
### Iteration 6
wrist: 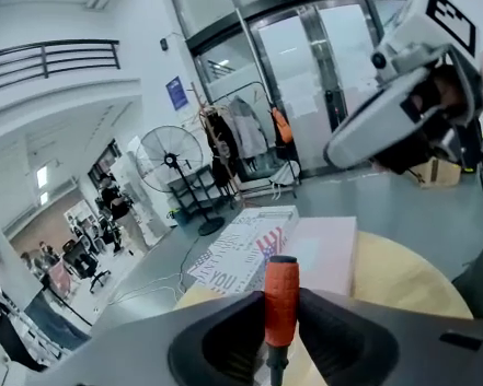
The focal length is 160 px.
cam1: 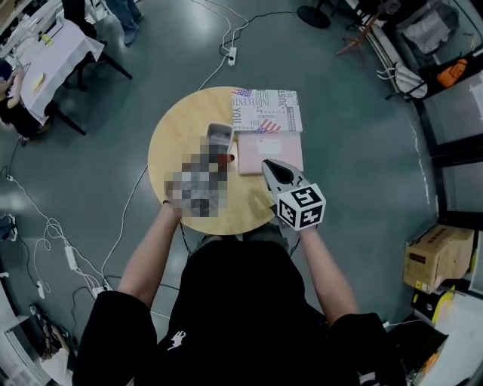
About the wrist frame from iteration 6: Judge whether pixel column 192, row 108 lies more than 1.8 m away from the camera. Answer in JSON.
{"answer": true}
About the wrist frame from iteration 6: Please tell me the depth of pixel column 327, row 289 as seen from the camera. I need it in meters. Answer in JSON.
{"answer_m": 0.2}

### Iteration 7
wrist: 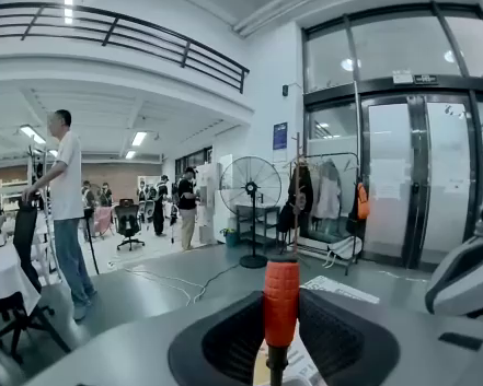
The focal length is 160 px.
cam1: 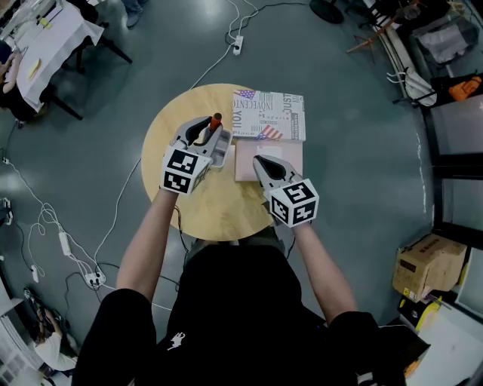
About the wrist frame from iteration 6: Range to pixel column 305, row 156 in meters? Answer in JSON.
{"answer_m": 2.4}
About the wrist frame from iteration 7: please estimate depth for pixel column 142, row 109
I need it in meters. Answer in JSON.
{"answer_m": 3.1}
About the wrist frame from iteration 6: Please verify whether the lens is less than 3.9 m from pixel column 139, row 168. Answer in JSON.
{"answer": true}
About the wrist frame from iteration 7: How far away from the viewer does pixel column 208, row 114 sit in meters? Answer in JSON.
{"answer_m": 2.9}
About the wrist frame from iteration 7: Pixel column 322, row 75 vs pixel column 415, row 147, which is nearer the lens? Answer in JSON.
{"answer": "pixel column 415, row 147"}
